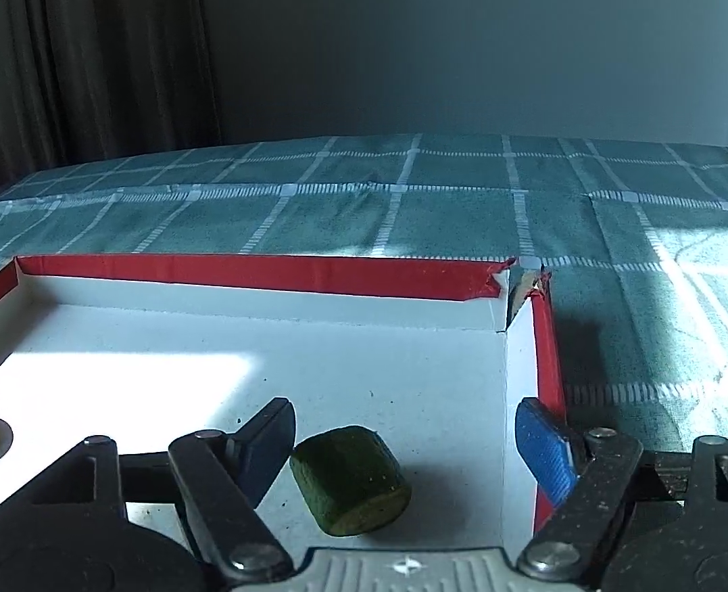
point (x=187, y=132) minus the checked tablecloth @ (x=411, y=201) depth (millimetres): 830
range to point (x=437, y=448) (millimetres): 179
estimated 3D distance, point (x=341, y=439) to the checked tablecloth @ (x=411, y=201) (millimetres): 258
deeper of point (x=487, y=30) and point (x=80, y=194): point (x=487, y=30)
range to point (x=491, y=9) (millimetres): 832
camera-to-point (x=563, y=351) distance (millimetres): 214
